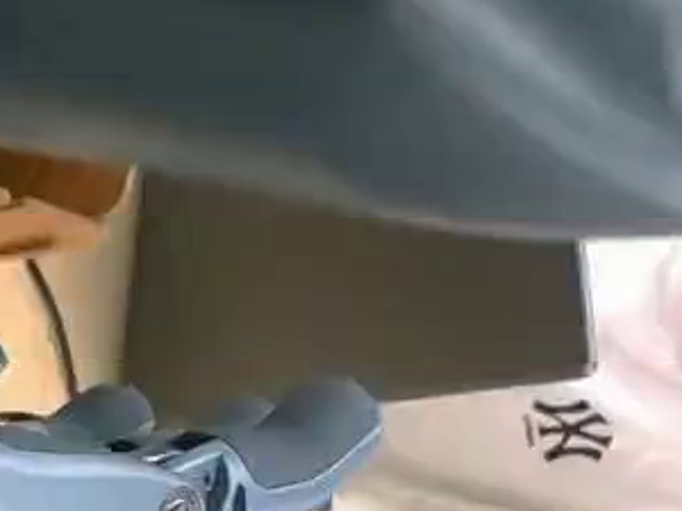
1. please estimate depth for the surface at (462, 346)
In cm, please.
39.1 cm
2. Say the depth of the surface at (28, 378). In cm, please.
47.2 cm
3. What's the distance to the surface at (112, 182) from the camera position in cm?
31.0 cm
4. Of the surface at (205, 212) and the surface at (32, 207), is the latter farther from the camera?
no
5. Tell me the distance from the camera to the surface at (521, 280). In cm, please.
38.4 cm
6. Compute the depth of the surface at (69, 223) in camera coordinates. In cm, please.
30.2 cm
